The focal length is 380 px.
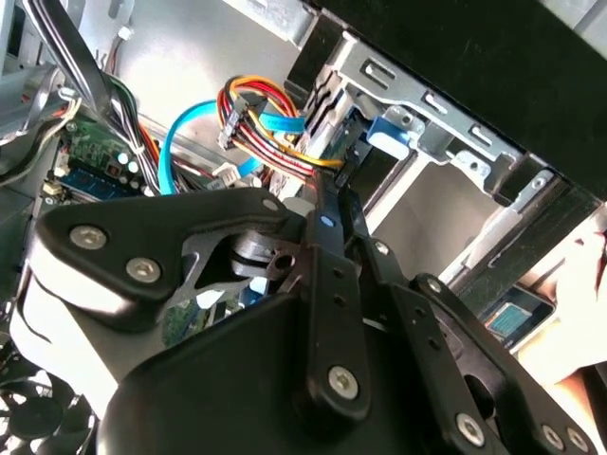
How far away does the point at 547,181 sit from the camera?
146 millimetres

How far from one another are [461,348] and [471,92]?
82mm

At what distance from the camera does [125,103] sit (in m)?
0.221

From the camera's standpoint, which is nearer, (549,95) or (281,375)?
(281,375)

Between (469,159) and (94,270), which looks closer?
(94,270)

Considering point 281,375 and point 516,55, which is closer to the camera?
point 281,375

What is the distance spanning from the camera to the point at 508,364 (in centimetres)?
9.4

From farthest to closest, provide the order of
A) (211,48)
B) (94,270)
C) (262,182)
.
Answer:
(211,48) > (262,182) > (94,270)

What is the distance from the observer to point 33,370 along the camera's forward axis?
0.336 metres

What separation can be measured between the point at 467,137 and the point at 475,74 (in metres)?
0.024

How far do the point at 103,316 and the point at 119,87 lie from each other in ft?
0.642

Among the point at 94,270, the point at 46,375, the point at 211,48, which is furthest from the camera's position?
the point at 46,375

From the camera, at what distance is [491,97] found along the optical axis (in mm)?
124

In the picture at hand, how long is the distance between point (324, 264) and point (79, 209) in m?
0.056

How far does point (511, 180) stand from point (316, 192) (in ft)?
0.251

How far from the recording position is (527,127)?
0.424 feet

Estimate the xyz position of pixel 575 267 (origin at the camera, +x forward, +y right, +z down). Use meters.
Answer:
(0.364, 0.268, 0.042)

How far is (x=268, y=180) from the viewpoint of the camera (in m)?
0.248

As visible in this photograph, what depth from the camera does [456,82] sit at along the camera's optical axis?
0.122 meters

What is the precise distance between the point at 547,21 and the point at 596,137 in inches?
1.83

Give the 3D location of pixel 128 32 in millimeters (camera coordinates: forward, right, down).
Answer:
(264, -124, -137)

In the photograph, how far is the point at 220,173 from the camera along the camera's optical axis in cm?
26.2

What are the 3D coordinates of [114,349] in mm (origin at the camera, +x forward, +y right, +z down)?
(67, -34, 22)
